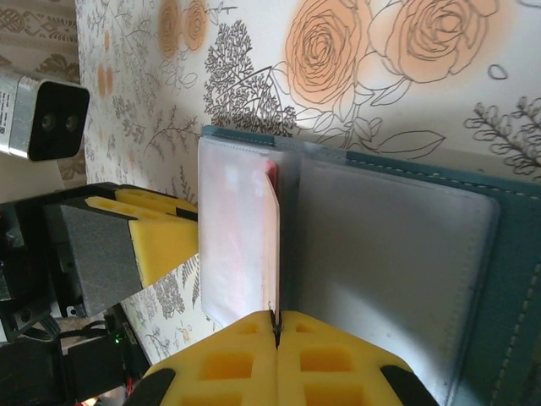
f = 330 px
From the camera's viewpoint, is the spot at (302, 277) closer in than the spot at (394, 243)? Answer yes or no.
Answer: no
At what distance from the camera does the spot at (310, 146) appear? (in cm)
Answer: about 12.5 centimetres
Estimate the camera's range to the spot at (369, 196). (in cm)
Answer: about 10.0 centimetres
